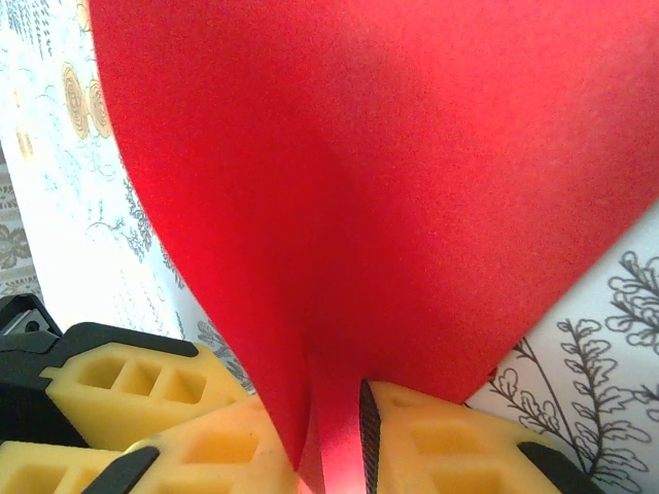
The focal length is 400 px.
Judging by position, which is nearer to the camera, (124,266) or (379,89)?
(379,89)

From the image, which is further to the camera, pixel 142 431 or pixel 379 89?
pixel 142 431

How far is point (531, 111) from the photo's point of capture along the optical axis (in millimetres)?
54

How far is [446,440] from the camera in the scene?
0.071 meters

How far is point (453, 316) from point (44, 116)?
313 mm

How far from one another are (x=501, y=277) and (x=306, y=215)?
3.8 cm

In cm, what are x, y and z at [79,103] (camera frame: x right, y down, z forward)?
(-13.1, -7.4, 20.6)

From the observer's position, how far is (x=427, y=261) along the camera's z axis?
71 mm

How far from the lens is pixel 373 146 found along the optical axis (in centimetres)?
7.0

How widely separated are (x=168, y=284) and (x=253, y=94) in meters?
0.129

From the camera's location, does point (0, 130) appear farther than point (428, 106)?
Yes

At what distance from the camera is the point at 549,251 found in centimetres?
5.8

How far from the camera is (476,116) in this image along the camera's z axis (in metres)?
0.059

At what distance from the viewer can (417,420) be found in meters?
0.071

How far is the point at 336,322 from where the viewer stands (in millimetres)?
89

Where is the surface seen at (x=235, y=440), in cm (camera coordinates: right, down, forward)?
(-1.7, 3.4, 7.0)

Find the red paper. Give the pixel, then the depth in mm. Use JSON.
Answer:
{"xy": [391, 174], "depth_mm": 70}
